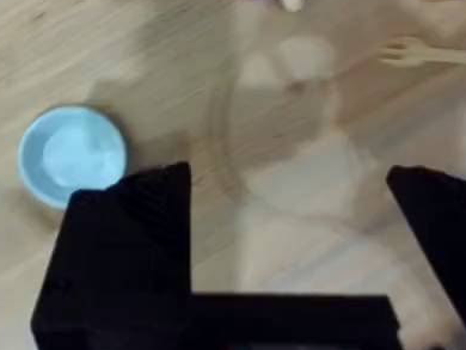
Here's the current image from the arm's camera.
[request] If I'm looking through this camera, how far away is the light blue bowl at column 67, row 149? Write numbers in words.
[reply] thirty-three centimetres
